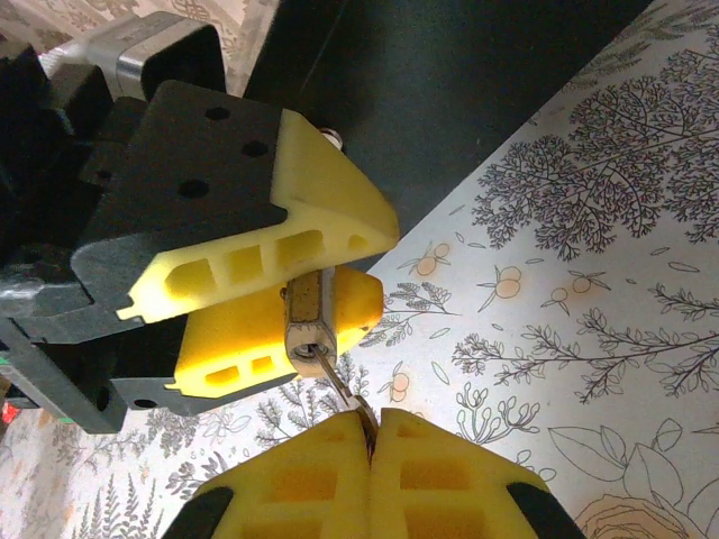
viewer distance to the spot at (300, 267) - 0.10 metres
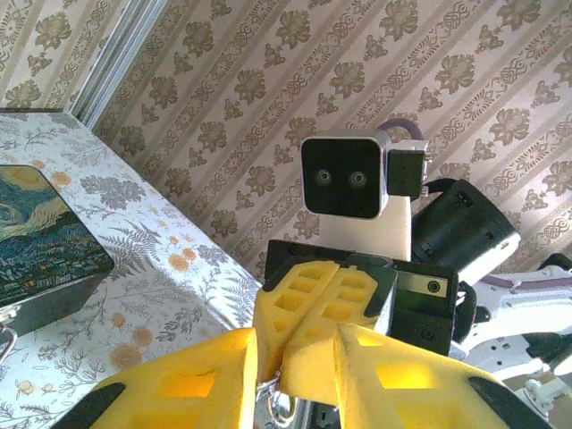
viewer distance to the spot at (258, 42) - 0.68 metres
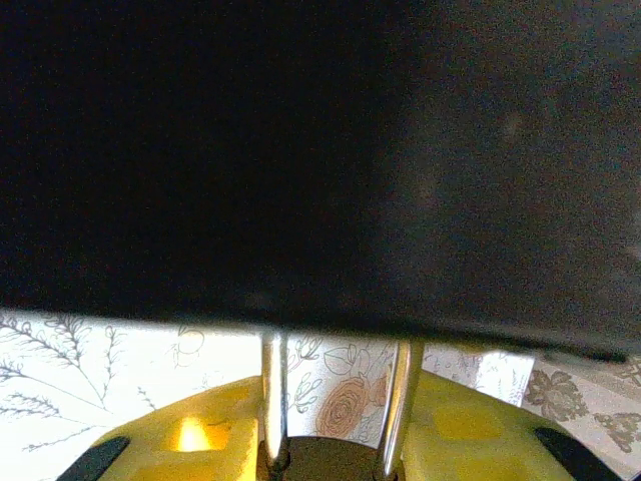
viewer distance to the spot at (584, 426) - 0.47 metres
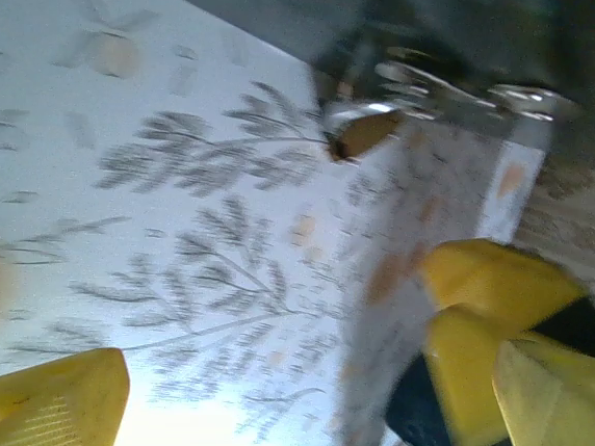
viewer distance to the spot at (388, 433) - 0.43 metres
